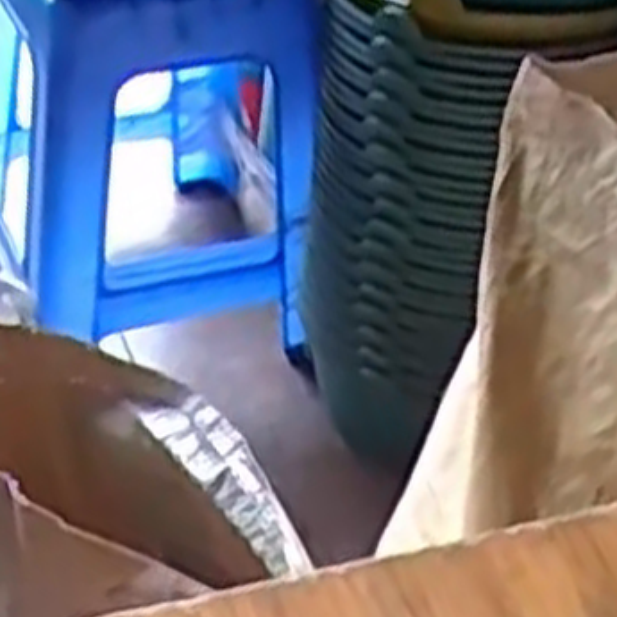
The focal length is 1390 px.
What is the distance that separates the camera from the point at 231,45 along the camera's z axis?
4.610 feet

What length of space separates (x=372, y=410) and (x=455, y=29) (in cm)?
44.0

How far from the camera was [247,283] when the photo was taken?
1.559 m

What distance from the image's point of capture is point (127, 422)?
72.9 cm

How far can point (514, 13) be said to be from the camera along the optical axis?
1.191 metres

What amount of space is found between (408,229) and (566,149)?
0.520m

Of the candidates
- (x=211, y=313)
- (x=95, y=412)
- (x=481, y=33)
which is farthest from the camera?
(x=211, y=313)

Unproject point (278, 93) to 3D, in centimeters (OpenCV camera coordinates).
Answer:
(-3.3, -23.0, 151.0)

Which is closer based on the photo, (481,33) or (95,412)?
(95,412)

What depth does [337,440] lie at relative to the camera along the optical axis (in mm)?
1533

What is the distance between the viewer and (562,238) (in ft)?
2.509

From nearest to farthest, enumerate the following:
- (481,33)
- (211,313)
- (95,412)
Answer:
(95,412), (481,33), (211,313)

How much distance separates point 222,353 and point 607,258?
0.908m

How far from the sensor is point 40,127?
1.464 metres

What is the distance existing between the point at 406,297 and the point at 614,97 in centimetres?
51.2

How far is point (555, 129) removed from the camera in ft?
2.489

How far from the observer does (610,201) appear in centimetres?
72.2

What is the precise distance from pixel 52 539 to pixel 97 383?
101 millimetres

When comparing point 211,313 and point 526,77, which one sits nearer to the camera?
point 526,77

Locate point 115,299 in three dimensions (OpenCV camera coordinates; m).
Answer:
(-0.203, -0.009, 1.458)

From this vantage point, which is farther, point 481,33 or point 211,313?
point 211,313

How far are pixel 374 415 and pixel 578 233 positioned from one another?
73.6 centimetres

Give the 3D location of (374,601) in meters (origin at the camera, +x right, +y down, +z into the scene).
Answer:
(0.018, 0.082, 0.386)
